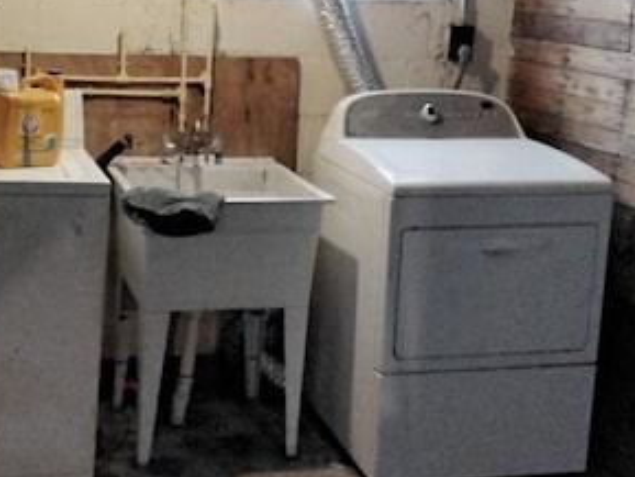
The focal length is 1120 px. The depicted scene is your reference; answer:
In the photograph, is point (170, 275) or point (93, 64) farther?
point (93, 64)

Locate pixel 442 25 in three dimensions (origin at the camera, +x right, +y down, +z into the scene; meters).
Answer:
(0.41, -0.70, 3.66)

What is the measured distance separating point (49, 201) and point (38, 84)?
404mm

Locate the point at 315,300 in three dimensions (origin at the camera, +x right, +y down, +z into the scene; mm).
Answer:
(-9, 177, 3273)

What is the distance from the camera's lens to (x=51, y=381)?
2.62 metres

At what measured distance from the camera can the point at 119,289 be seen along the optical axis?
341 centimetres

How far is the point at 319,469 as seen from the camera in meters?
3.00

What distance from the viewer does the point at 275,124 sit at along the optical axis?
357 centimetres

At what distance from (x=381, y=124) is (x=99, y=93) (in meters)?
0.87

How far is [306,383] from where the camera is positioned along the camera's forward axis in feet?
11.1

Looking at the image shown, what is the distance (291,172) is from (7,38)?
0.95m

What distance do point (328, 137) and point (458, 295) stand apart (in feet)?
2.22

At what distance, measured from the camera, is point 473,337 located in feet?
9.49

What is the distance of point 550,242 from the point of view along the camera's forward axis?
2906mm

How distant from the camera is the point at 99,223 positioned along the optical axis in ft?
8.39

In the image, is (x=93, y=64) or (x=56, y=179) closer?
(x=56, y=179)

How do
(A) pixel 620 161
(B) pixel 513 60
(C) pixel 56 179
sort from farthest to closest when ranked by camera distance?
(B) pixel 513 60, (A) pixel 620 161, (C) pixel 56 179

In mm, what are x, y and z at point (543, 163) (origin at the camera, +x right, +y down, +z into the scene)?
(599, -201, 3032)

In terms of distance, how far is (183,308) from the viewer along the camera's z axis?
2795 millimetres

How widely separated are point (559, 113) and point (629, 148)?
0.40 metres

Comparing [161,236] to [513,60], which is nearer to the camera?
[161,236]

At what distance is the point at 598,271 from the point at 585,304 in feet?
0.30

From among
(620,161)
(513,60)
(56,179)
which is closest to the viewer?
(56,179)
